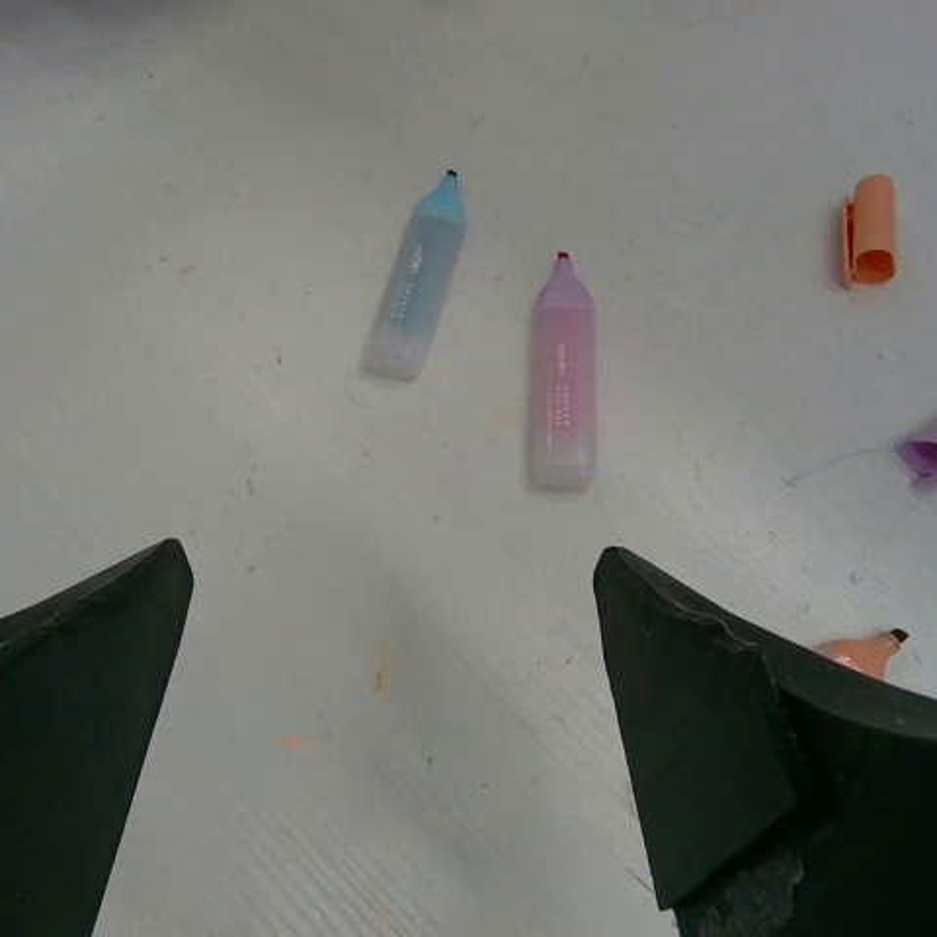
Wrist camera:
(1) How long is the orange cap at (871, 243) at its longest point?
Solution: Around 43 mm
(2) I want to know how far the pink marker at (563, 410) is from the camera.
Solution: Around 290 mm
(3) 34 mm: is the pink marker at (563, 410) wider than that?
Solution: No
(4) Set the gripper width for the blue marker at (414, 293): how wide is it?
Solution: Around 23 mm
